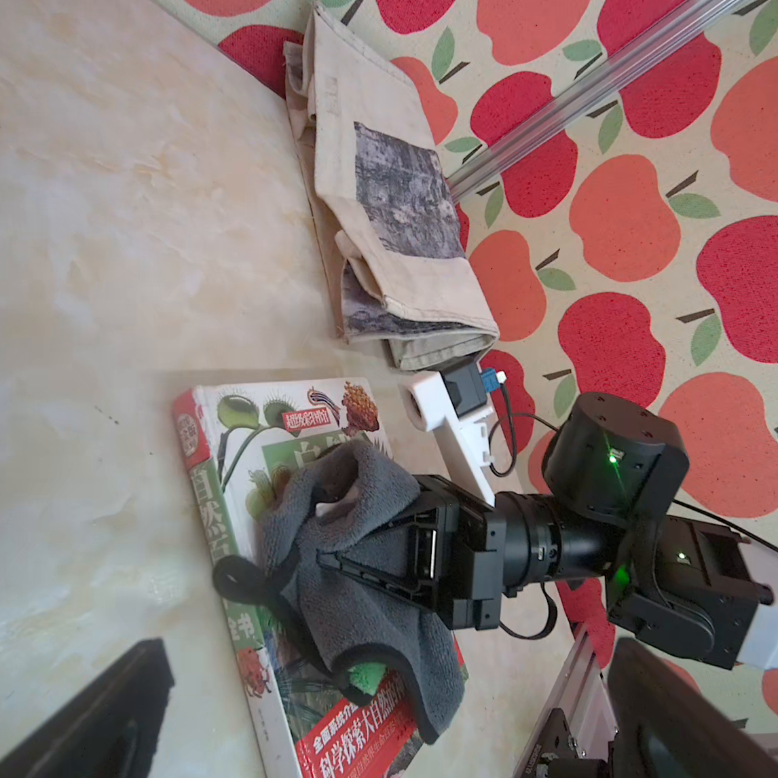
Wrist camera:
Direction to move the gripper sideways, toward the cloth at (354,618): left.
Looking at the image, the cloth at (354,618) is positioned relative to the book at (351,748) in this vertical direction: up.
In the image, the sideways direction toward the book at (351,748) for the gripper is left.
